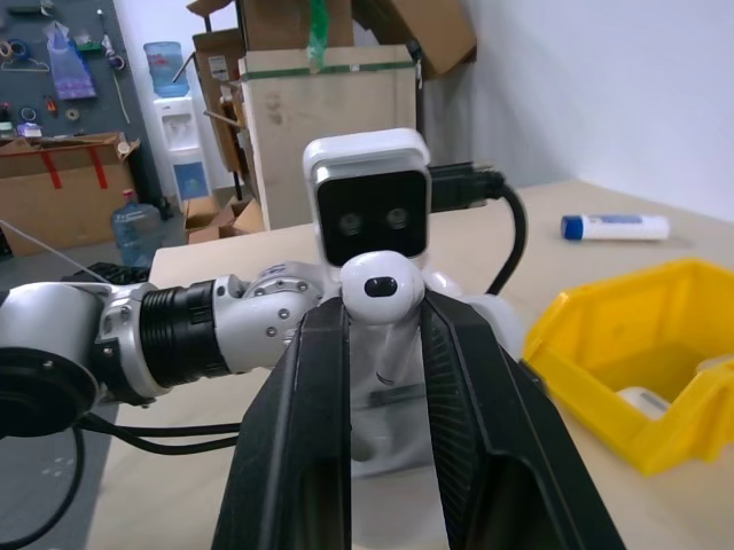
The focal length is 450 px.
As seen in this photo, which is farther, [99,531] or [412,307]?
[99,531]

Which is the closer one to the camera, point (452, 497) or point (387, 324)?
point (452, 497)

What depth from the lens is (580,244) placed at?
0.62m

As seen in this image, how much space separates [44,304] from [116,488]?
0.14m

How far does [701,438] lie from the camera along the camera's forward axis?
0.885 feet

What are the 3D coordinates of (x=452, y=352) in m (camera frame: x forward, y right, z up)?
(0.072, 0.015, -0.012)

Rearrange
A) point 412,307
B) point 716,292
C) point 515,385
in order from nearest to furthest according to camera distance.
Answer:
point 515,385, point 412,307, point 716,292

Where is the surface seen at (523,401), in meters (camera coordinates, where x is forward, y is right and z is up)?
(0.064, 0.023, -0.018)

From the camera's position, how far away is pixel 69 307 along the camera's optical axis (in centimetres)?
23.5

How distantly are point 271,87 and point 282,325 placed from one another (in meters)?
0.97

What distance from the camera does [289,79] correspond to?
1.08 metres

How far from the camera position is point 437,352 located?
79 mm

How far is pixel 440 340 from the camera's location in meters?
0.08

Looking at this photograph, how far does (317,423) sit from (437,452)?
26 millimetres

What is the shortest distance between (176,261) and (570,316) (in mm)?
549

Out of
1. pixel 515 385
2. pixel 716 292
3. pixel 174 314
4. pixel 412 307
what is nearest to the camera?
pixel 515 385

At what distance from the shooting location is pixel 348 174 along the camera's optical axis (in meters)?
0.15

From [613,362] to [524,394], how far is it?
36.4cm

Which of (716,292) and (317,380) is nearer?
(317,380)

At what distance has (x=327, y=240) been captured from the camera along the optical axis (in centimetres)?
16.2

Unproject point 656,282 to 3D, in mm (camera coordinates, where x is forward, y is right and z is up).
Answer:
(369, 243, -7)

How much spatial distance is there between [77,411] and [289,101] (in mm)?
1003

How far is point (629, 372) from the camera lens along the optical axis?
0.36 meters
